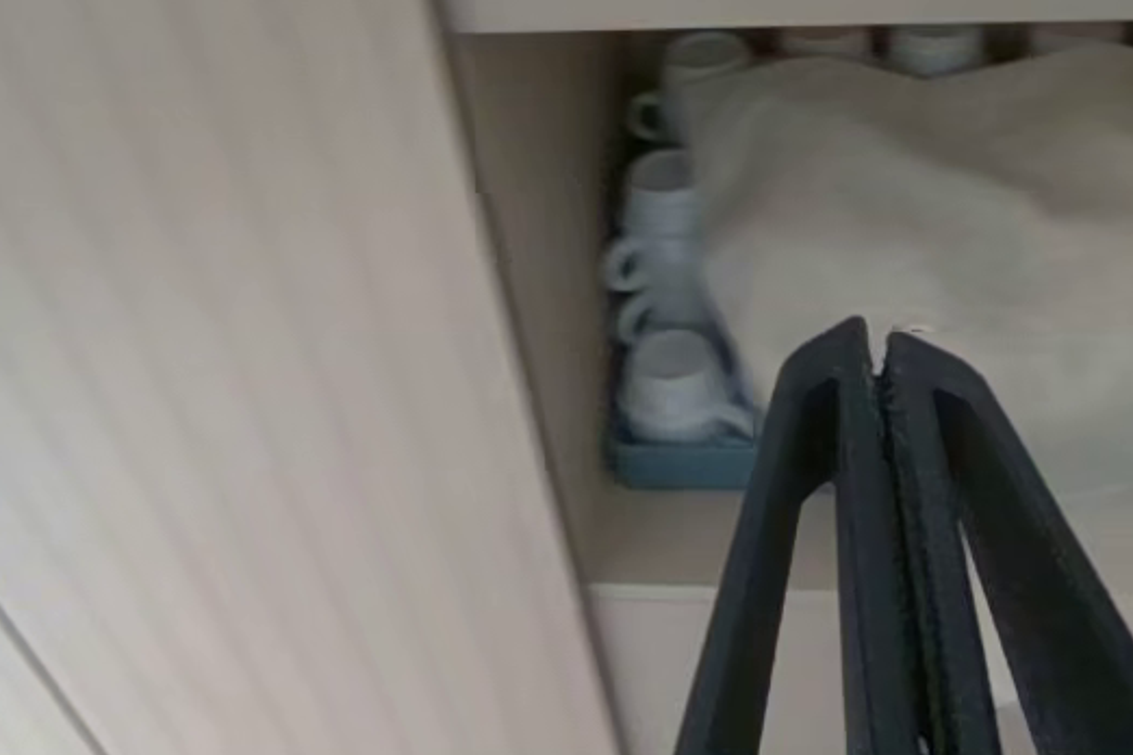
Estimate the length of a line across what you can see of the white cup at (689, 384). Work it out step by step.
Real size ≈ 7.2 cm
Endpoints: (689, 330), (689, 441)
Size in pixels = 441 - 330 = 111 px
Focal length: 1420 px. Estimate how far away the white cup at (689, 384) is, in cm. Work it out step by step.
Depth = focal length · real size / size in pixels = 1420 · 7.2 / 111 = 92.1 cm
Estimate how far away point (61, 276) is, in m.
0.735
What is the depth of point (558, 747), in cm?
100.8
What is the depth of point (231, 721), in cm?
102.5
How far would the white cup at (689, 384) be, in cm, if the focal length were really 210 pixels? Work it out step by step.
Depth = focal length · real size / size in pixels = 210 · 7.2 / 111 = 13.6 cm
